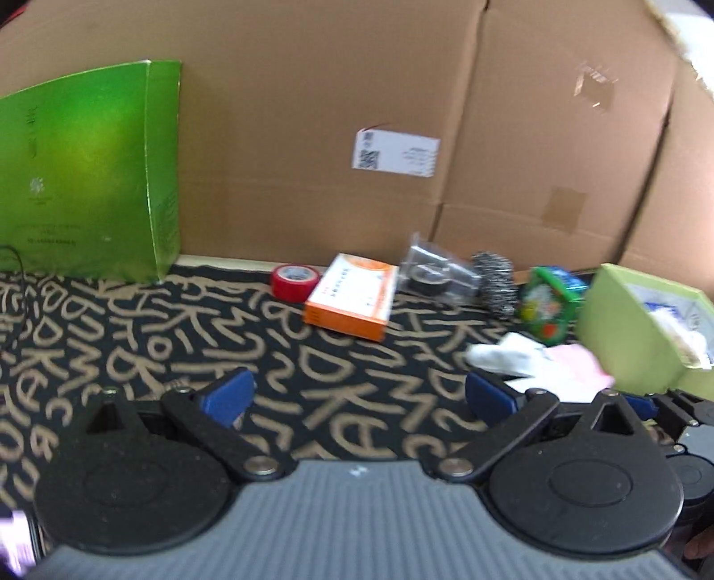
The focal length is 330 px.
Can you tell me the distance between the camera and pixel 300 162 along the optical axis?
0.302 metres

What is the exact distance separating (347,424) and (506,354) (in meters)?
0.143

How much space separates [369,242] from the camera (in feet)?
1.191

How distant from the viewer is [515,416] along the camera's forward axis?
7.9 centimetres

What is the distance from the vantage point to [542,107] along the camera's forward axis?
11.01 inches

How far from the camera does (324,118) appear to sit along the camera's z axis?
0.912 feet

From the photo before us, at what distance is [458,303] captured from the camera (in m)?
0.347

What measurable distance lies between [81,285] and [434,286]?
0.374m

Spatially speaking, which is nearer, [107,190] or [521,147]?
[107,190]

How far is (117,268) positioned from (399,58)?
1.105 ft

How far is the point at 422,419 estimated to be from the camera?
0.722 ft

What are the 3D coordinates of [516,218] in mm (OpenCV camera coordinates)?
(191, -88, 363)

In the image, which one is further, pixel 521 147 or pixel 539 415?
pixel 521 147

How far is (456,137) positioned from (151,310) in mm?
334

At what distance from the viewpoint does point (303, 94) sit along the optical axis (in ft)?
0.859

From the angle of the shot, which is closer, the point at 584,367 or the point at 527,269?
the point at 584,367

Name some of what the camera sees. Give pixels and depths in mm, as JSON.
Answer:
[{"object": "counter", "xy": [201, 320], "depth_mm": 260}]

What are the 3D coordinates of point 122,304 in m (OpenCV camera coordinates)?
(-0.217, 0.013, 0.249)
